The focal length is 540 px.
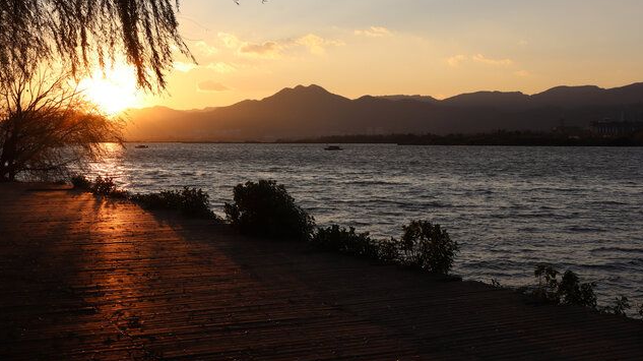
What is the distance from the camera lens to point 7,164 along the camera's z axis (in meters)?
26.0

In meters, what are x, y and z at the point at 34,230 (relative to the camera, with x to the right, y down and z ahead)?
(-5.92, 1.03, 11.04)

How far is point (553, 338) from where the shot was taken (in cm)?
528

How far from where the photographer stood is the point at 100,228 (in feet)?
37.7

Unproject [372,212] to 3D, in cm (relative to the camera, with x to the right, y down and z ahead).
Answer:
(266, 165, 2800)

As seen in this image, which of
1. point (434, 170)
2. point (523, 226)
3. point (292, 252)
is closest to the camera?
point (292, 252)

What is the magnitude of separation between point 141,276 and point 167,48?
3.12 m

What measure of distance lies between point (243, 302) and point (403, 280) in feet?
8.20

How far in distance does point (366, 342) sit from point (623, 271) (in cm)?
1444

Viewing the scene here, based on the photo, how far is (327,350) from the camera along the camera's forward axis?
187 inches

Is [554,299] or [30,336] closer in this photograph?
[30,336]

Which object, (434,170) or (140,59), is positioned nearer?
(140,59)

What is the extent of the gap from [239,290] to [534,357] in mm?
3561

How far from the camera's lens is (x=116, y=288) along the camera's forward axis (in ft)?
22.3

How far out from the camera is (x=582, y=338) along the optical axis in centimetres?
531

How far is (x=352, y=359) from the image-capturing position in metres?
4.56

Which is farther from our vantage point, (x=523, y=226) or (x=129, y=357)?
(x=523, y=226)

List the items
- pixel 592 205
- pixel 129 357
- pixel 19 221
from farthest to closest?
1. pixel 592 205
2. pixel 19 221
3. pixel 129 357

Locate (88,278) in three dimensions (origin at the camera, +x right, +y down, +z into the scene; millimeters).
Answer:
(-3162, 1325, 7285)

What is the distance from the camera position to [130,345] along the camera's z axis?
480 cm

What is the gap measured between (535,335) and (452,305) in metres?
1.14

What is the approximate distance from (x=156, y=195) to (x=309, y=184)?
3191cm

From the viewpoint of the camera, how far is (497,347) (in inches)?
194
